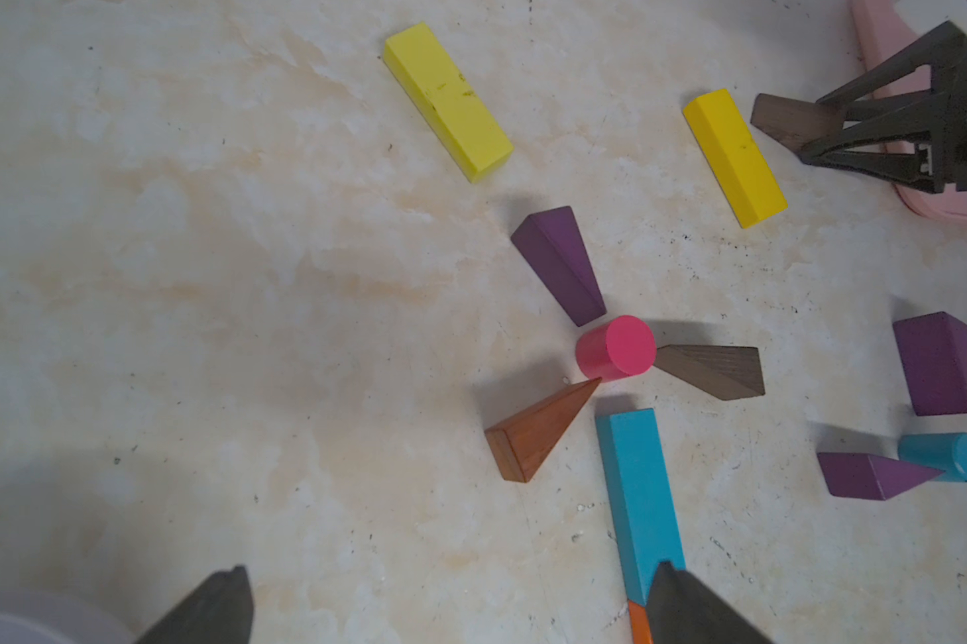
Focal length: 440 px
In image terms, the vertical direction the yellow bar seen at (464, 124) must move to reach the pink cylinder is down.
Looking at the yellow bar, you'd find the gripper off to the left in this shot.
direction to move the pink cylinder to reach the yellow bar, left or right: left
